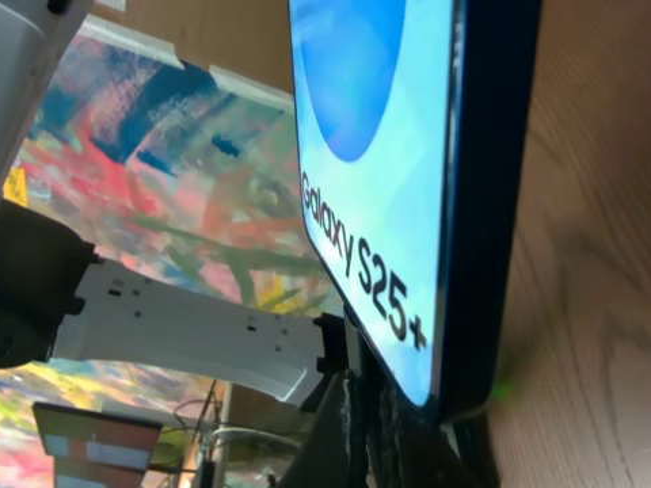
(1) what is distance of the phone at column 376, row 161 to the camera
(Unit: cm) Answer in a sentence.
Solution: The phone at column 376, row 161 has a depth from the camera of 6.0 centimetres.
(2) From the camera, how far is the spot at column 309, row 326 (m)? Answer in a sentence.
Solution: The spot at column 309, row 326 sits 0.401 metres from the camera.
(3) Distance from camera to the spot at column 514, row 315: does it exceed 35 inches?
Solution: no
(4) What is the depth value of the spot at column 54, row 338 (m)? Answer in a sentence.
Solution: The distance from the camera to the spot at column 54, row 338 is 0.301 metres.
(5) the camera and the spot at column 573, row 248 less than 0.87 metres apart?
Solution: yes
